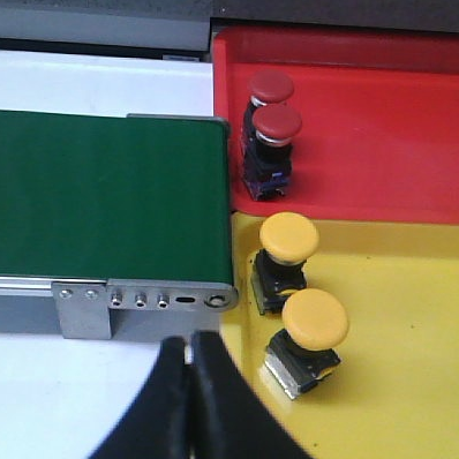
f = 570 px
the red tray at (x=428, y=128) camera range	54 cm
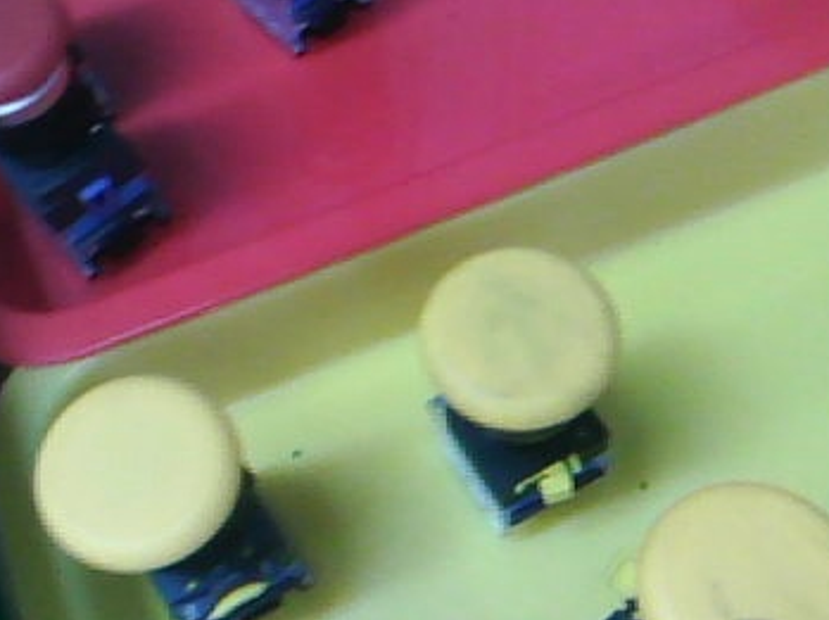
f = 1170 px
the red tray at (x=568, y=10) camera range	34 cm
